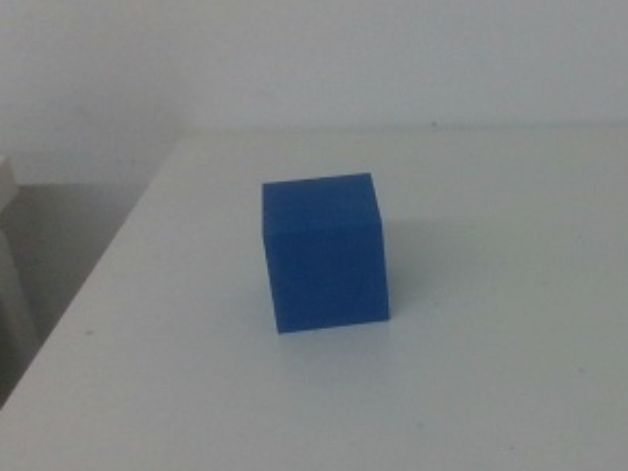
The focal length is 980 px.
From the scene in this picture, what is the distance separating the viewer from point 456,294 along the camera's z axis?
468 mm

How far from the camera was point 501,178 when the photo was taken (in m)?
0.58

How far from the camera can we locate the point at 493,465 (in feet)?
1.17

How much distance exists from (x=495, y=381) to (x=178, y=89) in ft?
1.16

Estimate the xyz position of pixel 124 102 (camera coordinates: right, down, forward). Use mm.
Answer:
(-125, -88, 685)

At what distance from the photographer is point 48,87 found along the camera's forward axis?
2.258 feet

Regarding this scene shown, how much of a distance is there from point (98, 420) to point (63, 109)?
0.33 m

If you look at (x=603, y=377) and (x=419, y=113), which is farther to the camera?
(x=419, y=113)

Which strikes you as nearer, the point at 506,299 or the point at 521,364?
the point at 521,364

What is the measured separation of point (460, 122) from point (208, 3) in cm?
17.7

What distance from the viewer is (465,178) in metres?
0.59

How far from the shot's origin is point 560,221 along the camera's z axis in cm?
52.3

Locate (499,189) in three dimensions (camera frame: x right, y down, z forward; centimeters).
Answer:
(10.8, -2.8, 56.8)

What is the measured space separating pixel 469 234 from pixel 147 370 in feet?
0.61

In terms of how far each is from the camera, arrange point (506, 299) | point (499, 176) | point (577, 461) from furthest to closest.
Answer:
point (499, 176), point (506, 299), point (577, 461)

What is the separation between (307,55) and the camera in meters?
0.65

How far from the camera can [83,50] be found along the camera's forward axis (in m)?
0.67

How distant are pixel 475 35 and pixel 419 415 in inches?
12.24

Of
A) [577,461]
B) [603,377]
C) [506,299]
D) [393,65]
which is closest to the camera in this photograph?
[577,461]

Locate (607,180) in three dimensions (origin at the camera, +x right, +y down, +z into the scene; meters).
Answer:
(0.172, -0.033, 0.563)

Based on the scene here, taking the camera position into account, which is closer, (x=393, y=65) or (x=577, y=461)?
(x=577, y=461)

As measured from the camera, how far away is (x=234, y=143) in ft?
2.22

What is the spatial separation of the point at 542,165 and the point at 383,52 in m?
0.13
